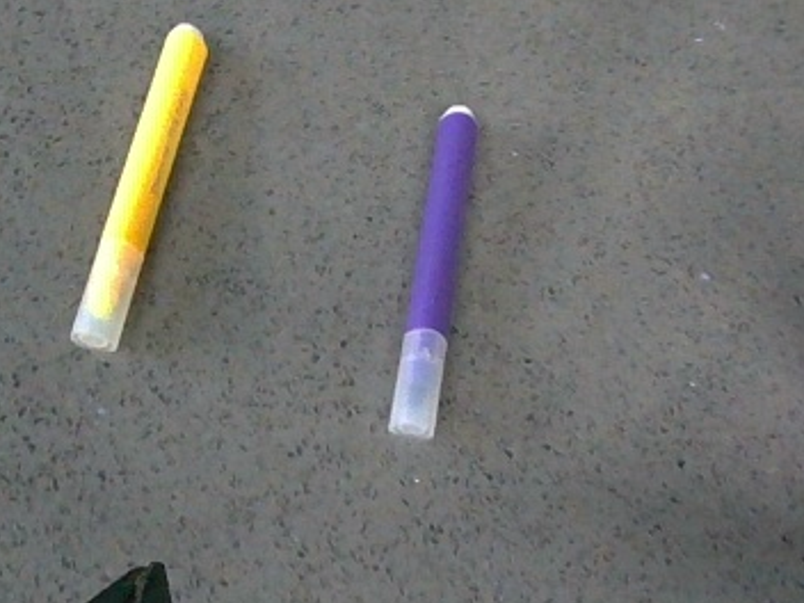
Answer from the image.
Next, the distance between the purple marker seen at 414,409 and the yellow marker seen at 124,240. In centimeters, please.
11.4
